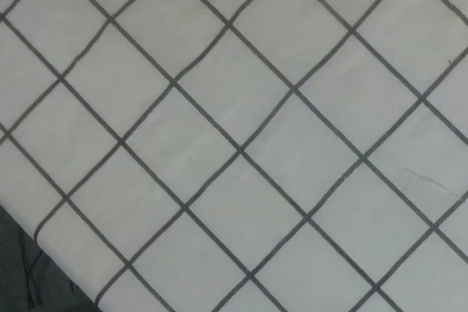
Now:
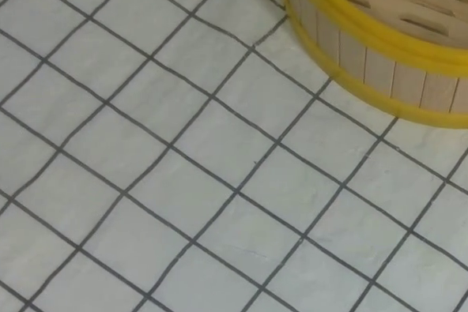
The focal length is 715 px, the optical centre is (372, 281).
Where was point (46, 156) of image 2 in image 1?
[213, 31]
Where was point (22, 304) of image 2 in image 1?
[178, 207]
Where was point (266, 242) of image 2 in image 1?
[448, 170]
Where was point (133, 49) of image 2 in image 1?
out of view
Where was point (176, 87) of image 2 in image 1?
out of view
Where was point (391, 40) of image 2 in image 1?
out of view
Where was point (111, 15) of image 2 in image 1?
out of view
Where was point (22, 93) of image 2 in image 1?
out of view
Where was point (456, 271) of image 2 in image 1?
out of view
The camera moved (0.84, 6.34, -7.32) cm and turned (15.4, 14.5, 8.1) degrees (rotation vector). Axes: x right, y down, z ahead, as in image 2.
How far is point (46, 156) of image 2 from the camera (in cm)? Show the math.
Same point in image 1: (213, 31)
Lens distortion: small
With the camera's turn undone = (213, 31) rotated by (-15.4, -14.5, -8.1) degrees = (-1, 258)
Parallax in y = 258 - 156 = 102 px
Pixels from centre = 258 - 281 = -23 px
Depth = (focal length * move down - pixels from centre * move ahead) / parallax = (715 * 6.34 - (-23) * (-7.32)) / 102 = (4533.1 - 168.36) / 102 = 4364.74 / 102 = 42.8 cm
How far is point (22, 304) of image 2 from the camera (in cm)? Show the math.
Same point in image 1: (178, 207)
Lens distortion: small
With the camera's turn undone = (178, 207) rotated by (-15.4, -14.5, -8.1) degrees = (-36, 450)
Parallax in y = 450 - 304 = 146 px
Pixels from centre = 450 - 281 = 169 px
Depth = (focal length * move down - pixels from centre * move ahead) / parallax = (715 * 6.34 - 169 * (-7.32)) / 146 = (4533.1 - (-1237.08)) / 146 = 5770.18 / 146 = 39.5 cm
